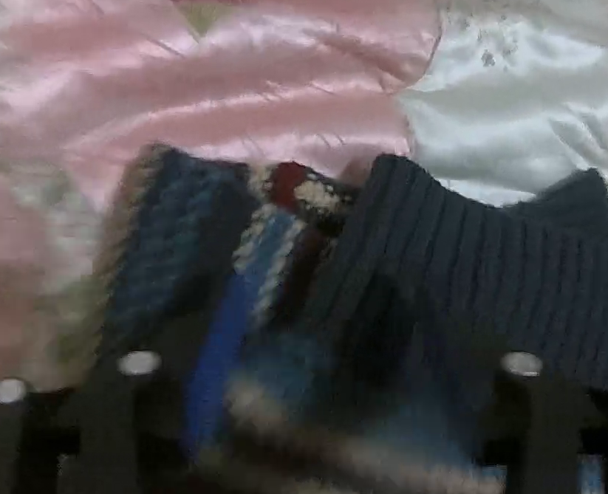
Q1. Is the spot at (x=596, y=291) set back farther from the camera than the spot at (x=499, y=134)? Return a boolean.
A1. False

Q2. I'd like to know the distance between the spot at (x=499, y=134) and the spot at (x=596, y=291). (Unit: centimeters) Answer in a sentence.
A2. The direct distance between the spot at (x=499, y=134) and the spot at (x=596, y=291) works out to 8.2 cm.

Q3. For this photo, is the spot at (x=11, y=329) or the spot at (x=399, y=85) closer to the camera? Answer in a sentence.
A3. When the spot at (x=11, y=329) and the spot at (x=399, y=85) are compared by distance to the camera, the closer is the spot at (x=11, y=329).

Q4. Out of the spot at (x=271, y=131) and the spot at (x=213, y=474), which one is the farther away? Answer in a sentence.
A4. Between the spot at (x=213, y=474) and the spot at (x=271, y=131), the one that lies farther from the camera is the spot at (x=271, y=131).

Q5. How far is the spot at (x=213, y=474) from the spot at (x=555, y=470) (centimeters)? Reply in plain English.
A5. Straight-line distance, the spot at (x=213, y=474) to the spot at (x=555, y=470): 9.9 cm.

